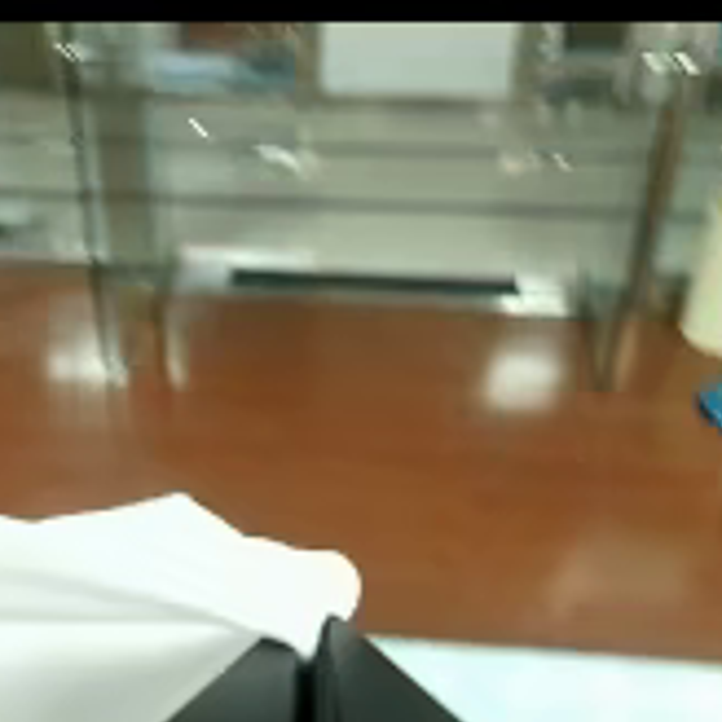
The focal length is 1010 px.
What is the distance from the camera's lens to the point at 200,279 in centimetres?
127.8

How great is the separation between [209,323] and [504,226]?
0.365m

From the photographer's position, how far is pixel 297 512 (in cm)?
90.2

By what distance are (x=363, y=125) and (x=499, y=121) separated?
0.151 metres

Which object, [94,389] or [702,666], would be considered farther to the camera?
[94,389]

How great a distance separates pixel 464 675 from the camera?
2.447 feet

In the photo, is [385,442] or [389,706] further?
[385,442]

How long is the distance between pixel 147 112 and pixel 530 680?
2.535 ft

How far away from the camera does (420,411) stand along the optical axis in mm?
1047

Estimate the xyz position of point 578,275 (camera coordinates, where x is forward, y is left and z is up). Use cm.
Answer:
(123.5, -25.9, 10.1)

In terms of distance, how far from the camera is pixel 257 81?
3.759ft

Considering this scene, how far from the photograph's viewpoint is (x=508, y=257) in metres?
1.232

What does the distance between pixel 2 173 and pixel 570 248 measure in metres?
0.686

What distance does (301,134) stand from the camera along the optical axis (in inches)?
46.31

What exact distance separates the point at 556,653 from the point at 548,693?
4.2 cm

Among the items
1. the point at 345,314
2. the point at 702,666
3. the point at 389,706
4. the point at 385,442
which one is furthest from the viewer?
the point at 345,314

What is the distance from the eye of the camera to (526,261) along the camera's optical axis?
1232 mm

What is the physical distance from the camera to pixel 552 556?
0.864 meters

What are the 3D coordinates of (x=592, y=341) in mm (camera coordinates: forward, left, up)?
(1180, -264, 22)

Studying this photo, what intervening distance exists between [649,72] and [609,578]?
557mm

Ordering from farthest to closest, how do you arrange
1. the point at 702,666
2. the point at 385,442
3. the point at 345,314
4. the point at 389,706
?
the point at 345,314 > the point at 385,442 > the point at 702,666 > the point at 389,706

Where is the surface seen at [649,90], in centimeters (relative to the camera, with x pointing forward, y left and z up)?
(111.7, -30.3, 28.4)

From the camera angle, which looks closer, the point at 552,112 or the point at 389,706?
the point at 389,706
